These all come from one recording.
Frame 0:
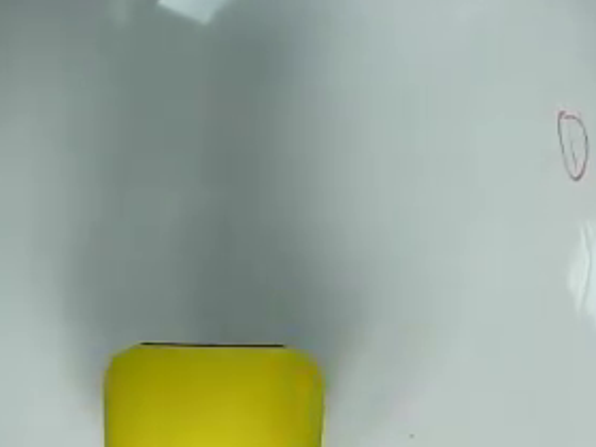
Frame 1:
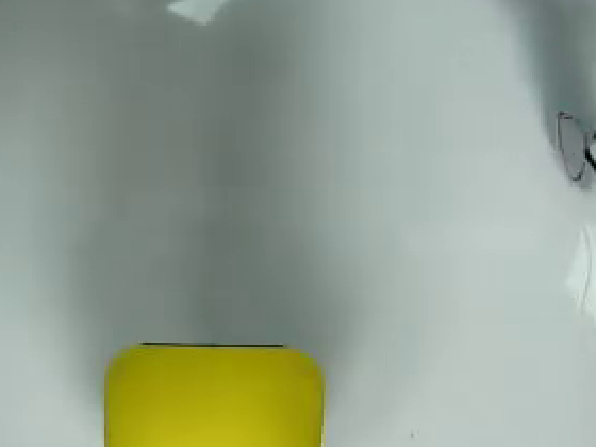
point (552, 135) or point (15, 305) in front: point (15, 305)
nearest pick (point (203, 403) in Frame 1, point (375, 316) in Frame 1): point (203, 403) in Frame 1
